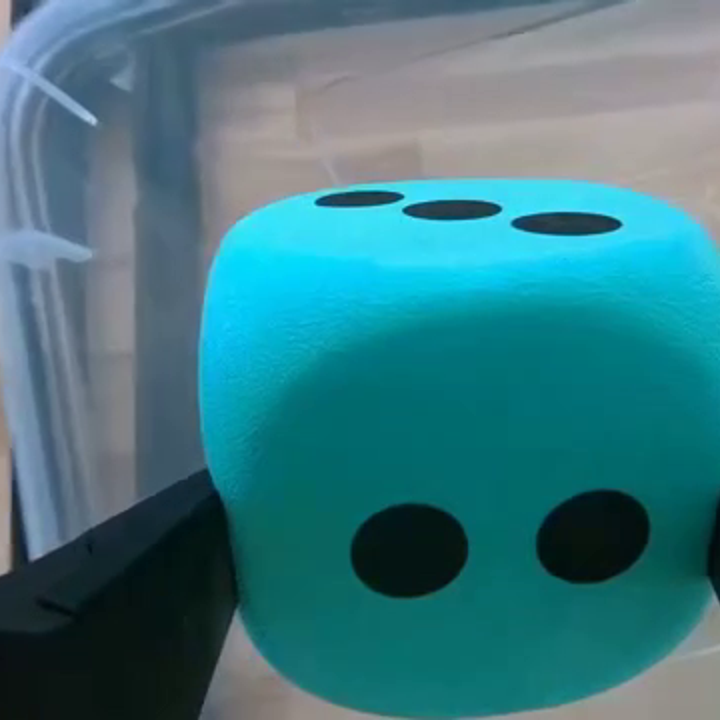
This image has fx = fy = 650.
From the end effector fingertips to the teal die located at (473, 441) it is 30 mm.
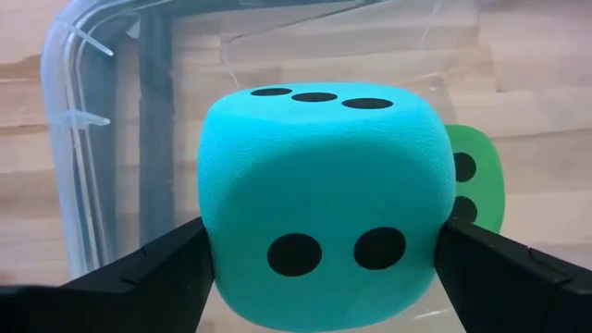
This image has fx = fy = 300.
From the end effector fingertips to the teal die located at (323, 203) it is 31 mm.
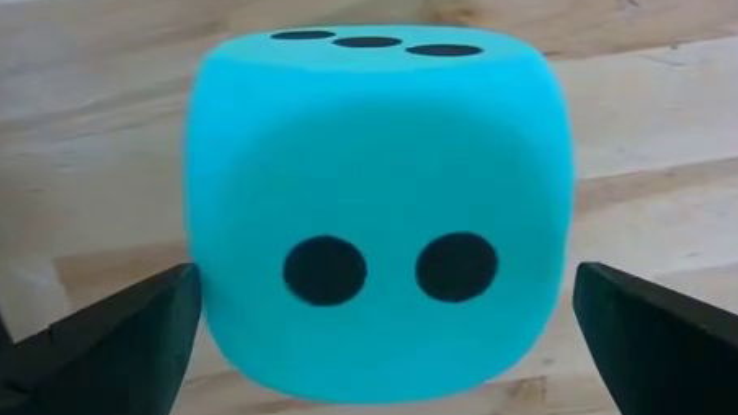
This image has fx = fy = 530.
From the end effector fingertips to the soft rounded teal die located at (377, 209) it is 23 mm.
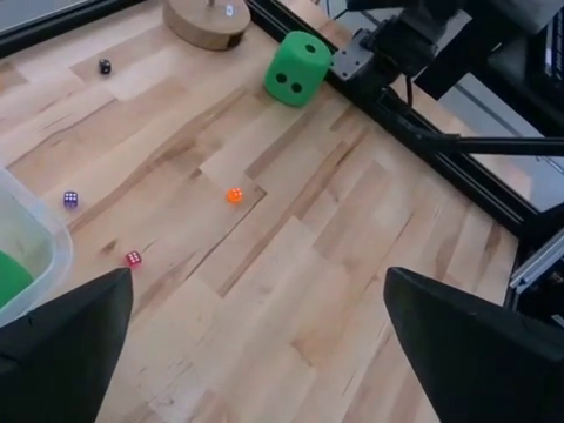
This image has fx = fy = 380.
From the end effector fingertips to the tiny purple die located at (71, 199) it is 343 mm.
